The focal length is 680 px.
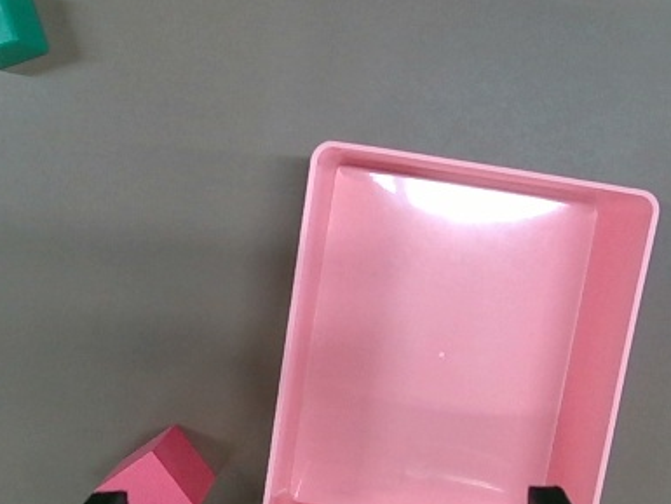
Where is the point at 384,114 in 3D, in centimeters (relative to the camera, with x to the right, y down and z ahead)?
(4.0, -11.2, 54.8)

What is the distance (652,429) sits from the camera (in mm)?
559

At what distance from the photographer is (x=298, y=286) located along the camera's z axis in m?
0.473

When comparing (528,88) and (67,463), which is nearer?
(528,88)

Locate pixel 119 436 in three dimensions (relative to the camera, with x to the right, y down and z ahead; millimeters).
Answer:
(-188, 161, 597)

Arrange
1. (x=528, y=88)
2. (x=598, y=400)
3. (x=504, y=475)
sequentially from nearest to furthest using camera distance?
(x=598, y=400) → (x=528, y=88) → (x=504, y=475)

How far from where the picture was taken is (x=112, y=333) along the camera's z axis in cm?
58.7

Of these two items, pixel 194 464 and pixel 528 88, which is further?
pixel 194 464

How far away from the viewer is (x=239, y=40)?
0.551 m

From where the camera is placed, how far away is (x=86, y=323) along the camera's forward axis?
23.13 inches

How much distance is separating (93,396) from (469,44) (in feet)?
1.428

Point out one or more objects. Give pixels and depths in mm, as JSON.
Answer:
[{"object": "pink plastic bin", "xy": [616, 354], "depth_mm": 467}]

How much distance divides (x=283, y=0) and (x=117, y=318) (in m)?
0.298

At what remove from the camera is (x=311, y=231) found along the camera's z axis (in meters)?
0.484

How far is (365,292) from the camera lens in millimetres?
564

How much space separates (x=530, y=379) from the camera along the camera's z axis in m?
0.561

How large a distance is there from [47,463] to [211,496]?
148 mm

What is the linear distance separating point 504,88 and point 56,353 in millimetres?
439
